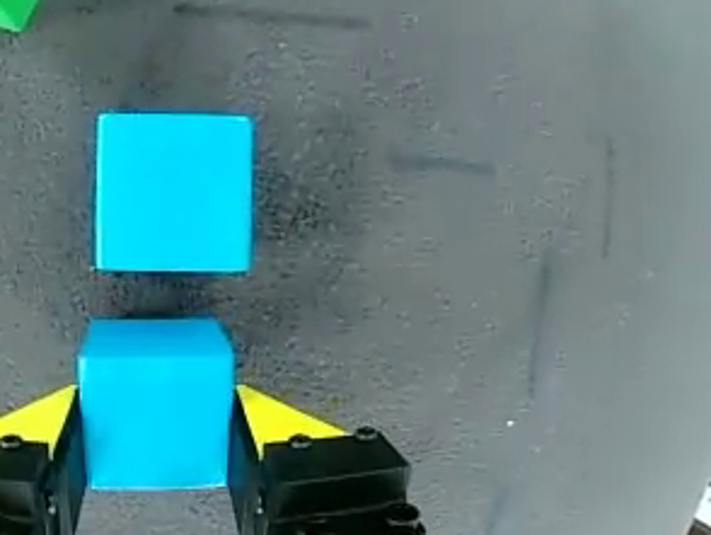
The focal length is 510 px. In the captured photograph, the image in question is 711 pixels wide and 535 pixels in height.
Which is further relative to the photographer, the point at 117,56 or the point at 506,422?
the point at 506,422

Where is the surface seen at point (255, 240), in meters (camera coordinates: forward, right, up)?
(0.125, -0.025, 0.007)

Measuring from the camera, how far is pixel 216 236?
9.3 centimetres

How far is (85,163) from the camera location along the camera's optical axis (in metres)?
0.107

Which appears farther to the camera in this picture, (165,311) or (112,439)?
(165,311)

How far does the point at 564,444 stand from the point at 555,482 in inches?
0.68

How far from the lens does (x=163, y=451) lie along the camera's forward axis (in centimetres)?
9.0

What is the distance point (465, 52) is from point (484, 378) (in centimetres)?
9.7

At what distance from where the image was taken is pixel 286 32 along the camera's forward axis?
0.121m

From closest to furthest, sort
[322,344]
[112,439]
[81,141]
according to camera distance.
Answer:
[112,439] < [81,141] < [322,344]

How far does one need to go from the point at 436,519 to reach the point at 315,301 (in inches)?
3.67

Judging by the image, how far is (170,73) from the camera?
0.366ft

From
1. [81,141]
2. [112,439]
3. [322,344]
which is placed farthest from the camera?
[322,344]

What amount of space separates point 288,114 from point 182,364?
68mm

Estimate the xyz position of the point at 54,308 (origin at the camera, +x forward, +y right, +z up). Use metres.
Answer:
(0.109, -0.072, -0.012)

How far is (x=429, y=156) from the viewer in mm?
140

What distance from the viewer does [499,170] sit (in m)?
0.149

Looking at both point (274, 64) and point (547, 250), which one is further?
point (547, 250)

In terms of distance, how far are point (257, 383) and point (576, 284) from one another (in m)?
0.112

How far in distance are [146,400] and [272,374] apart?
0.155ft

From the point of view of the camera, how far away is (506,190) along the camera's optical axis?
151 mm

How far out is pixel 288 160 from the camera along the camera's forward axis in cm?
12.5

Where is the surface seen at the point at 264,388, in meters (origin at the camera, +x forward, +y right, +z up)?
(0.132, -0.023, -0.032)
